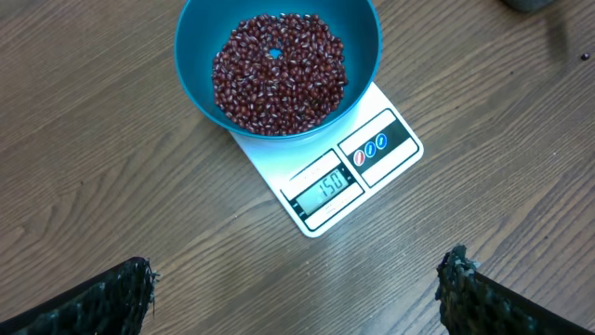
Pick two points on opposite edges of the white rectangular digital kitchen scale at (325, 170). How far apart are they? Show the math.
Real span ≈ 15.1 cm
Opposite edges: (271, 187), (390, 102)
Apparent span = √((390 − 271)² + (187 − 102)²) = 146 px
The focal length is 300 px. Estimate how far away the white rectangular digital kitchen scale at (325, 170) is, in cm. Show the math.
Depth = focal length × real span / apparent span = 300 × 15.1 / 146 = 31.0 cm
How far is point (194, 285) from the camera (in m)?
0.305
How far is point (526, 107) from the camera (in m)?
0.331
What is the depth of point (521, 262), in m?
0.300
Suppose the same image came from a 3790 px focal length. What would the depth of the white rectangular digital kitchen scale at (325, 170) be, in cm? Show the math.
Depth = focal length × real span / apparent span = 3790 × 15.1 / 146 = 392.0 cm
